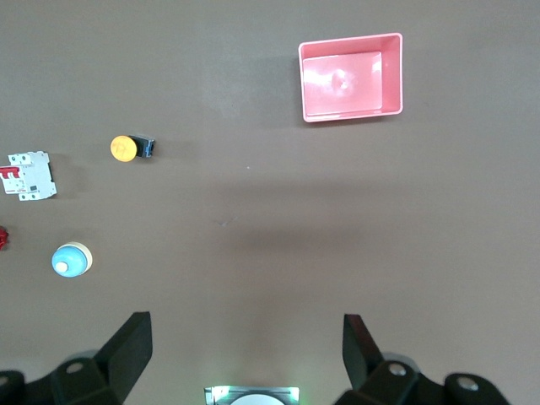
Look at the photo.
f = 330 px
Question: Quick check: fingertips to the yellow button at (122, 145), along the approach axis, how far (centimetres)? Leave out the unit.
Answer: 34.1

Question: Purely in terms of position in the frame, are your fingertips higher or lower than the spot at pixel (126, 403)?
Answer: Higher.

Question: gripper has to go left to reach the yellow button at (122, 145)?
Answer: Yes.

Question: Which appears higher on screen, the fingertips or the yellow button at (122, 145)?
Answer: The yellow button at (122, 145).

